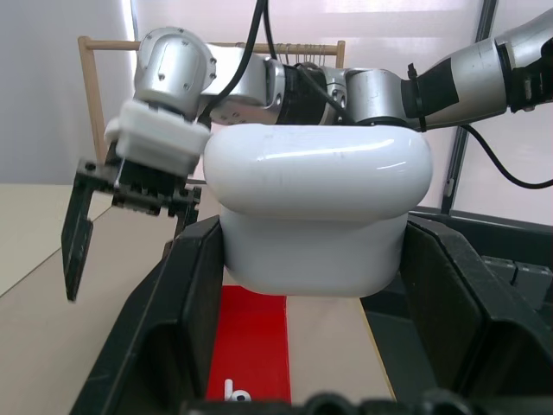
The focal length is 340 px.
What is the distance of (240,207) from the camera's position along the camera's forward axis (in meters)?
0.080

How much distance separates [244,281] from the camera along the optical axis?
96 millimetres

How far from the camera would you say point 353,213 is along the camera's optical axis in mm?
80

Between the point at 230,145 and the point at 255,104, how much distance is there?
217 mm

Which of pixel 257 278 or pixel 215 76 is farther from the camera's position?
pixel 215 76

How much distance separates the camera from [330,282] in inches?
3.70

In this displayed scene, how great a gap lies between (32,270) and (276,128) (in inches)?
16.41

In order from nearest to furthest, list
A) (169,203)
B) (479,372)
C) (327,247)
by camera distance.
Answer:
(479,372) < (327,247) < (169,203)

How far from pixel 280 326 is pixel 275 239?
0.795 feet

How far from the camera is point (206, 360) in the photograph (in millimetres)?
72

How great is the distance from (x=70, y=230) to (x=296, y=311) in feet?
0.682

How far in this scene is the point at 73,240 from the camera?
0.217 m

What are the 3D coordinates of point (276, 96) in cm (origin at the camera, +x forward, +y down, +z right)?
(29.0, -9.6, 0.0)

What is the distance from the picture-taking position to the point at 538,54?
262mm

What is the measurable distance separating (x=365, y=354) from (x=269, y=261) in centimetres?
23.6

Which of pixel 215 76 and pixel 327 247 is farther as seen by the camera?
pixel 215 76

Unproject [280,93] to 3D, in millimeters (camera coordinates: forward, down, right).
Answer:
(292, -99, 4)

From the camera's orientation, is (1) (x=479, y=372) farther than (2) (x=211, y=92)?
No

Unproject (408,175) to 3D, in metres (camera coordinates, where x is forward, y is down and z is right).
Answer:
(0.074, -0.007, 0.029)

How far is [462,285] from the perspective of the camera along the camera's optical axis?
65 millimetres

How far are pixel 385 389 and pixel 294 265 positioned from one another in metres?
0.219

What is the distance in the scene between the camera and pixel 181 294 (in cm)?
6.4

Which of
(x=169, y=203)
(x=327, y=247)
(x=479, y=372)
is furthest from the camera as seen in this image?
(x=169, y=203)
